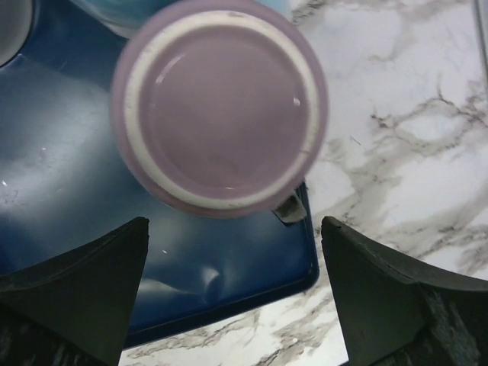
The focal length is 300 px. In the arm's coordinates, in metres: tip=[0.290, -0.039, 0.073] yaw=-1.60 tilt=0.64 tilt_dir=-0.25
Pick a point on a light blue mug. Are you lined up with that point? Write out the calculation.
Light blue mug: at (124, 15)
Spot straight below the gripper: (223, 192)
Error right in the image ≈ -0.043 m
Error up in the image ≈ 0.093 m
Image right, in the arm's axes = (cos(yaw), sin(yaw)) = (cos(-1.60), sin(-1.60)) = (-0.029, -1.000)
Image up, in the arm's axes = (-sin(yaw), cos(yaw)) = (1.000, -0.029)
Move = error right * image right + error up * image up = -0.043 * (-0.029, -1.000) + 0.093 * (1.000, -0.029) = (0.094, 0.040) m
Target = tip + move = (0.290, -0.039) + (0.094, 0.040) = (0.384, 0.001) m
Length of the move = sqrt(0.094^2 + 0.040^2) = 0.102 m
Lined up (within 0.02 m)? 0.102 >= 0.02, so no
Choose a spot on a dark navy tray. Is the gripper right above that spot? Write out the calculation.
Dark navy tray: at (69, 188)
Spot straight below the gripper: (223, 192)
Error right in the image ≈ -0.098 m
Error up in the image ≈ 0.008 m
Image right, in the arm's axes = (cos(yaw), sin(yaw)) = (cos(-1.60), sin(-1.60)) = (-0.029, -1.000)
Image up, in the arm's axes = (-sin(yaw), cos(yaw)) = (1.000, -0.029)
Move = error right * image right + error up * image up = -0.098 * (-0.029, -1.000) + 0.008 * (1.000, -0.029) = (0.011, 0.098) m
Target = tip + move = (0.290, -0.039) + (0.011, 0.098) = (0.301, 0.059) m
Length of the move = sqrt(0.011^2 + 0.098^2) = 0.099 m
Lined up (within 0.02 m)? 0.099 >= 0.02, so no
